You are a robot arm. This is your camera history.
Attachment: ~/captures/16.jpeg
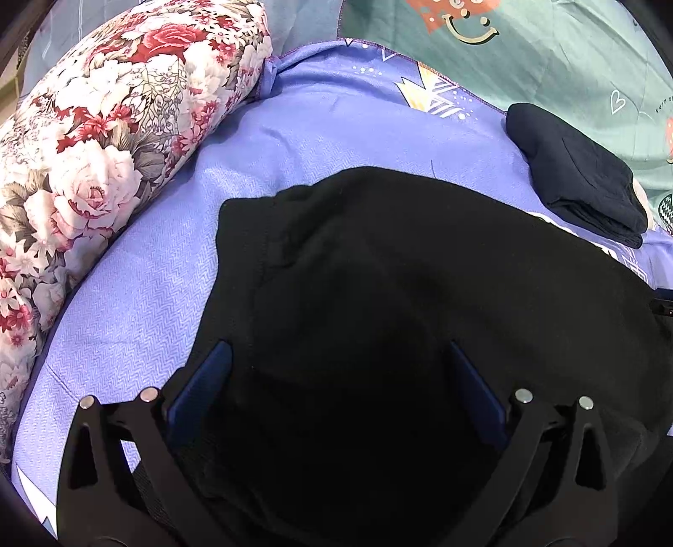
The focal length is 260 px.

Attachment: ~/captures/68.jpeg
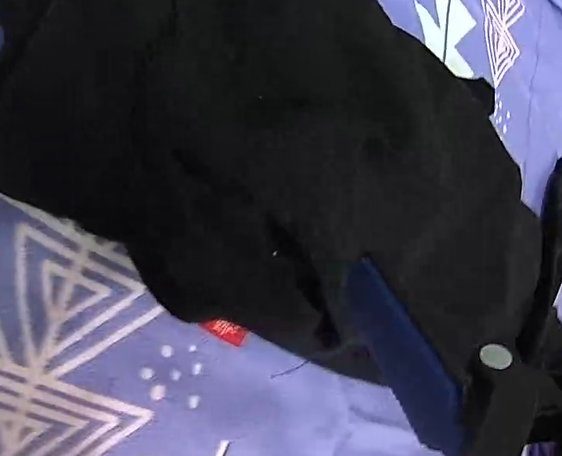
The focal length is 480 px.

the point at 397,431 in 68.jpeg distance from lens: 28.2 centimetres
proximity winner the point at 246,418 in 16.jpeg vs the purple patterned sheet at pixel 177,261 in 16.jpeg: the point at 246,418 in 16.jpeg
